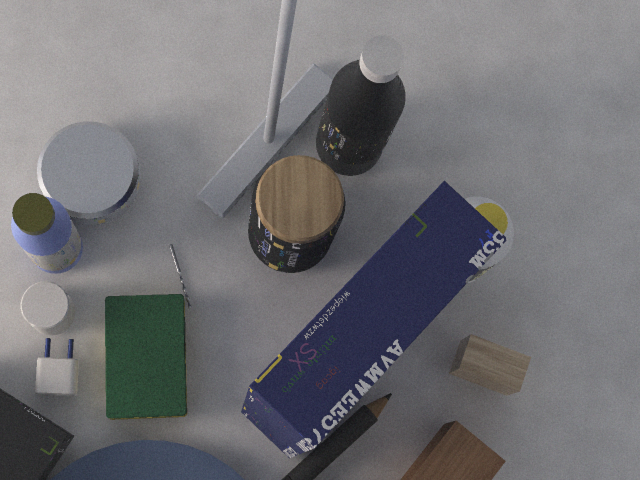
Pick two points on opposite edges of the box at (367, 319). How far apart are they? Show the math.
Actual size ≈ 5.5 cm
Edge pixels: (339, 292), (402, 352)
Apparent size = sqrt((402 - 339)^2 + (352 - 292)^2) = 87 px
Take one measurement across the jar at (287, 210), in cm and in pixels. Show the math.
Actual size ≈ 7.2 cm
Edge pixels: (252, 195), (336, 231)
Apparent size = sqrt((336 - 252)^2 + (231 - 195)^2) = 91 px
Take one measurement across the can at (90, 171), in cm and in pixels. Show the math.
Actual size ≈ 8.7 cm
Edge pixels: (53, 135), (127, 208)
Apparent size = sqrt((127 - 53)^2 + (208 - 135)^2) = 104 px
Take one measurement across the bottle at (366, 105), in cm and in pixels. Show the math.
Actual size ≈ 5.8 cm
Edge pixels: (328, 93), (399, 116)
Apparent size = sqrt((399 - 328)^2 + (116 - 93)^2) = 75 px
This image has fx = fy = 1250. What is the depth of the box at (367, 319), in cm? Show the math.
Distance = focal length * actual size / apparent size = 1250 * 5.5 / 87 = 79.0 cm
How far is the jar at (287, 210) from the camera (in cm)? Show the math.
Distance = focal length * actual size / apparent size = 1250 * 7.2 / 91 = 98.9 cm
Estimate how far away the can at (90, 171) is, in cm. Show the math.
Distance = focal length * actual size / apparent size = 1250 * 8.7 / 104 = 104.6 cm
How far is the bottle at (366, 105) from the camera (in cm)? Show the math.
Distance = focal length * actual size / apparent size = 1250 * 5.8 / 75 = 96.7 cm
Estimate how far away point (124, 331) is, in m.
1.04
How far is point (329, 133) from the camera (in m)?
1.02
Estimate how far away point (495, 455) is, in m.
1.01
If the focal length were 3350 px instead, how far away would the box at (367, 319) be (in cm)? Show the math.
Distance = focal length * actual size / apparent size = 3350 * 5.5 / 87 = 211.8 cm
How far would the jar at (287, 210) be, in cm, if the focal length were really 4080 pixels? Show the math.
Distance = focal length * actual size / apparent size = 4080 * 7.2 / 91 = 322.8 cm
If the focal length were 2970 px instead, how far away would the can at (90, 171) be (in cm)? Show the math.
Distance = focal length * actual size / apparent size = 2970 * 8.7 / 104 = 248.5 cm
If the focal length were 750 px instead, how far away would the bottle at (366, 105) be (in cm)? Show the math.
Distance = focal length * actual size / apparent size = 750 * 5.8 / 75 = 58.0 cm
